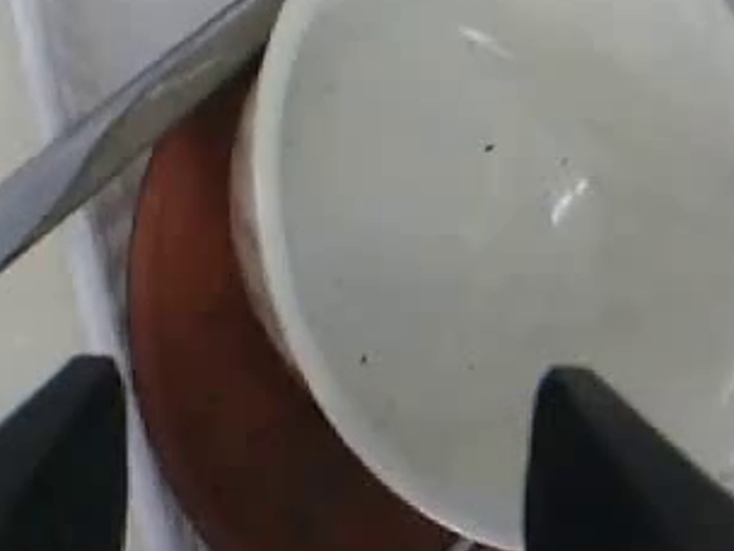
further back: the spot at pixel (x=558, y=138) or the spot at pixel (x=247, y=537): the spot at pixel (x=558, y=138)
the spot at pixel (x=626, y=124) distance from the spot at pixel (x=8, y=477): 20cm
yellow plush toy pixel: can't see any yellow plush toy
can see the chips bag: false
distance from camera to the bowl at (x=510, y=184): 27cm
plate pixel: (x=220, y=450)
